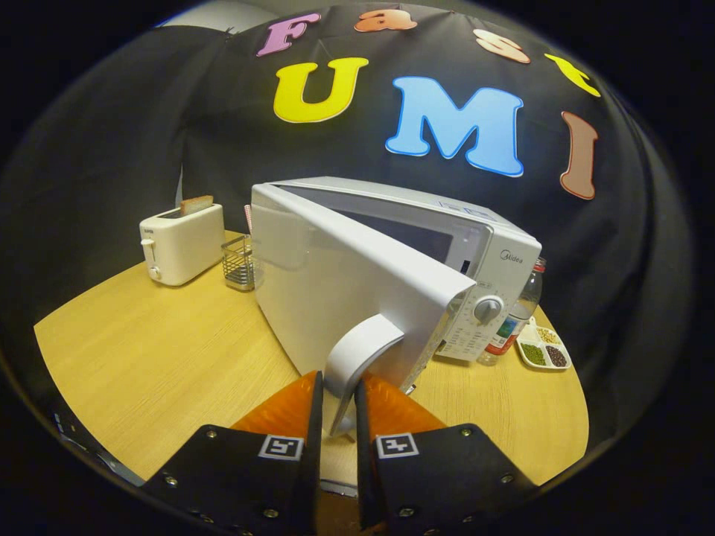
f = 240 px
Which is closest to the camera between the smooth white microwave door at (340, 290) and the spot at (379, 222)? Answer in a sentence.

Between the smooth white microwave door at (340, 290) and the spot at (379, 222), the one closer to the camera is the smooth white microwave door at (340, 290).

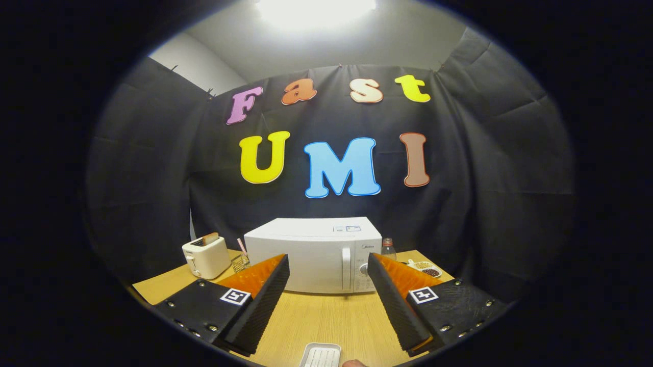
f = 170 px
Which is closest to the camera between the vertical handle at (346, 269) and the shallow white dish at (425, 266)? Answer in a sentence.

Between the vertical handle at (346, 269) and the shallow white dish at (425, 266), the one closer to the camera is the vertical handle.

